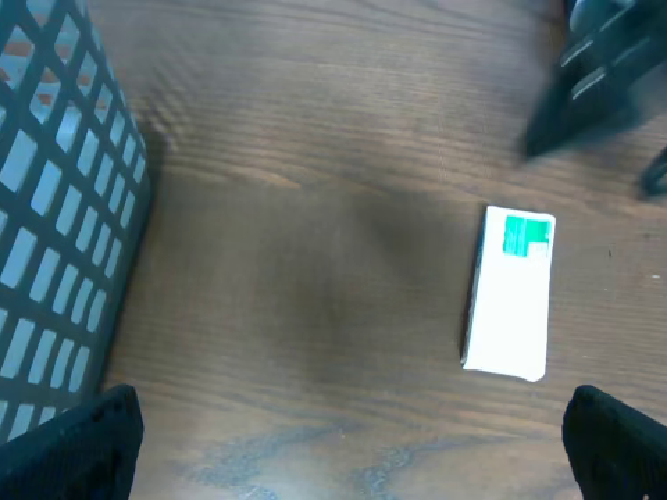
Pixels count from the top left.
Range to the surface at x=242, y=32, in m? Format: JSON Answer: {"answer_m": 0.446}
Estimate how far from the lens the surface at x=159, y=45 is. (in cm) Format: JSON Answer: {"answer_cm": 44.0}
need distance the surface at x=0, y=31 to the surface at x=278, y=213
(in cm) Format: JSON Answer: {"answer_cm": 21.3}
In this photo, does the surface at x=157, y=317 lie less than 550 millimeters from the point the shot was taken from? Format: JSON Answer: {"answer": true}
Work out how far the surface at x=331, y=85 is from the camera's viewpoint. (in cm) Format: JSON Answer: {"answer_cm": 41.9}
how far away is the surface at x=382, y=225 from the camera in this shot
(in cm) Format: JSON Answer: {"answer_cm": 36.2}
